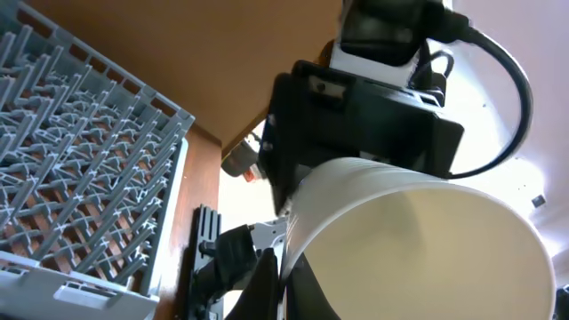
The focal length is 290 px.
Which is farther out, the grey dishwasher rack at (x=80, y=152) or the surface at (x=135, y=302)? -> The grey dishwasher rack at (x=80, y=152).
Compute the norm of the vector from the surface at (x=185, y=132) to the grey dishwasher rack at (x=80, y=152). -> About 25.6 centimetres.
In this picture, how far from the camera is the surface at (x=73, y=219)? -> About 44.5 centimetres.
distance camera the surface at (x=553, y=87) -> About 309.2 centimetres.
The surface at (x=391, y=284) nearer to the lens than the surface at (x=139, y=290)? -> Yes.
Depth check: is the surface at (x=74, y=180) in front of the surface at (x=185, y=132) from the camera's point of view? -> Yes.
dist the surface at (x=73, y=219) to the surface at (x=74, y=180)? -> About 7.7 centimetres.
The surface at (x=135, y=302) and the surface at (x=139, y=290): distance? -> About 10.6 centimetres.
